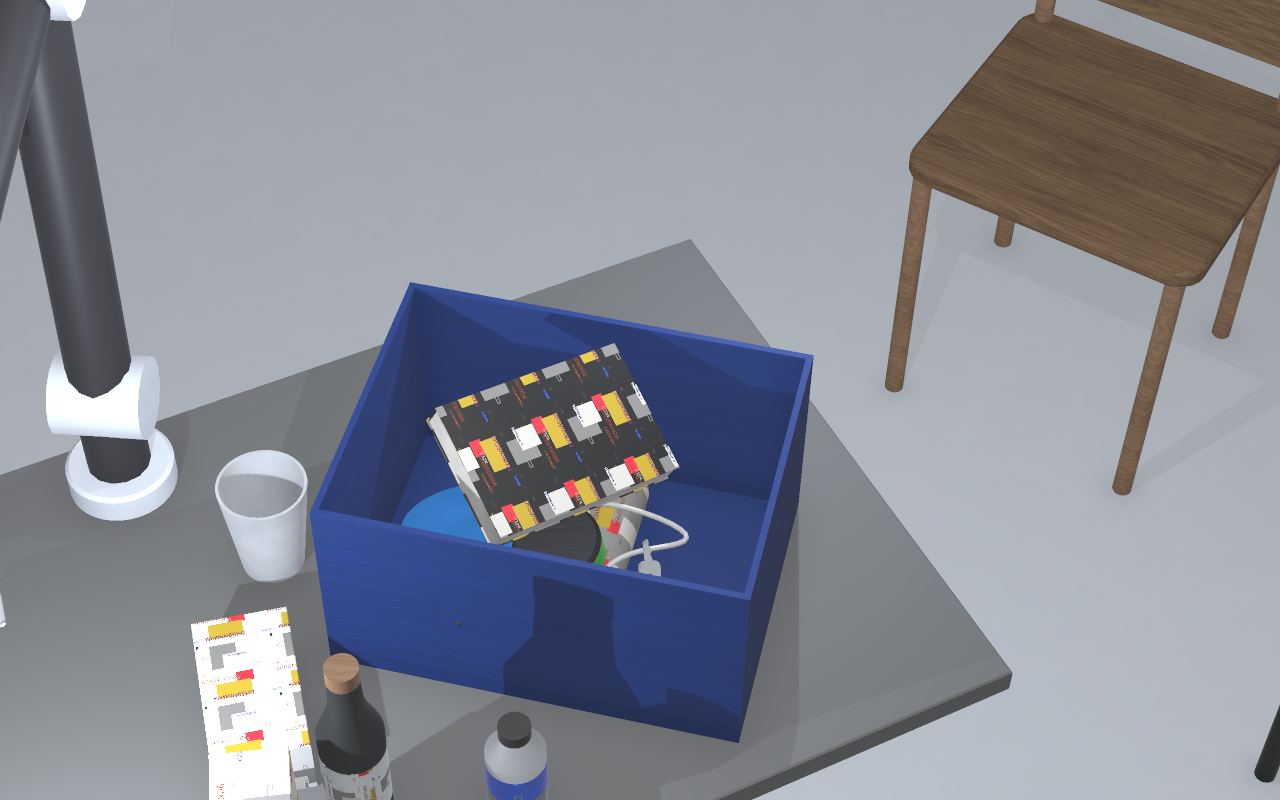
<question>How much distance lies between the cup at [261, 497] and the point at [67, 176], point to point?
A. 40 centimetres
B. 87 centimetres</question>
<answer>A.</answer>
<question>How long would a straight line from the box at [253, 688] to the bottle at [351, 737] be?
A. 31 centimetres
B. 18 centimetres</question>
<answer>B.</answer>
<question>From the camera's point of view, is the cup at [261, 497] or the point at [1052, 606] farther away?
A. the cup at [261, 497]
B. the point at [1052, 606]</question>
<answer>B.</answer>
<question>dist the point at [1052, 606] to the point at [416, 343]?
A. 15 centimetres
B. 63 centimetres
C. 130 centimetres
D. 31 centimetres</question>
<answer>C.</answer>
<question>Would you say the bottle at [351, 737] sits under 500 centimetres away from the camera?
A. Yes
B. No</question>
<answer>A.</answer>
